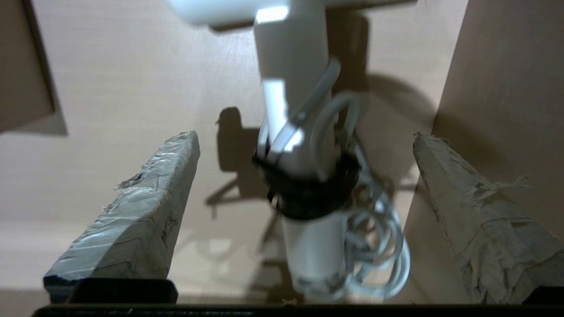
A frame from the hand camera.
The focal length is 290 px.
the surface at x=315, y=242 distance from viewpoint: 6 inches.
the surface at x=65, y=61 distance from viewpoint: 7 inches.
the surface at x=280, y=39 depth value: 5 inches.
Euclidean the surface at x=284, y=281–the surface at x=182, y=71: 7 inches.
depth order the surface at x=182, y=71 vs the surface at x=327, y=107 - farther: The surface at x=182, y=71.
